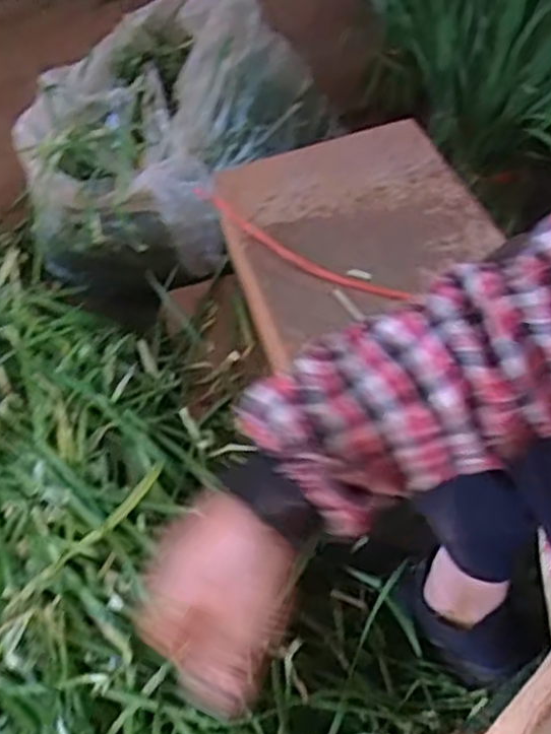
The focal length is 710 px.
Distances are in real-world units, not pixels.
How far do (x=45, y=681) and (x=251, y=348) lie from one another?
0.40 meters

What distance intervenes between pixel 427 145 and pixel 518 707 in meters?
0.59

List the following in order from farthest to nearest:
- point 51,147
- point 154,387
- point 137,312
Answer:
point 137,312
point 51,147
point 154,387

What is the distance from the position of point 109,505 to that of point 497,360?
0.47 meters

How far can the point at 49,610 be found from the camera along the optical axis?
2.140 ft

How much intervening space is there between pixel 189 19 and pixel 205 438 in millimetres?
718

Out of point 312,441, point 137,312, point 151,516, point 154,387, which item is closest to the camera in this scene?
point 312,441

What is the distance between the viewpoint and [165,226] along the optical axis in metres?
0.90

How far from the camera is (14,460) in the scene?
0.73 metres

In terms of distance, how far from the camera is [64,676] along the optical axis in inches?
25.49

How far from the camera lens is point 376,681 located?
2.377 ft

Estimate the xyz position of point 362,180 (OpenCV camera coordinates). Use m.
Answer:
(0.099, -0.214, 0.811)

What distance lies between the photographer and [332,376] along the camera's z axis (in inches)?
14.65

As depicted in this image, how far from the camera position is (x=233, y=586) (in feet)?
1.16

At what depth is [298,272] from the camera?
2.428 feet

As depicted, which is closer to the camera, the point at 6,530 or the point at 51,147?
the point at 6,530

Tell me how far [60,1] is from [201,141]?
997 mm

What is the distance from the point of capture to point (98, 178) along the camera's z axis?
0.90m

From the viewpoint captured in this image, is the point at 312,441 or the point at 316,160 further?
the point at 316,160

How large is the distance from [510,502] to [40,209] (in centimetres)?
70.5

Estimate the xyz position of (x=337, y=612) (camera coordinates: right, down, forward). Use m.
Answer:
(0.064, 0.254, 0.752)

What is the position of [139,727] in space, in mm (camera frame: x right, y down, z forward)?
(-121, 322, 648)

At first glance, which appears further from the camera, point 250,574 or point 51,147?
point 51,147
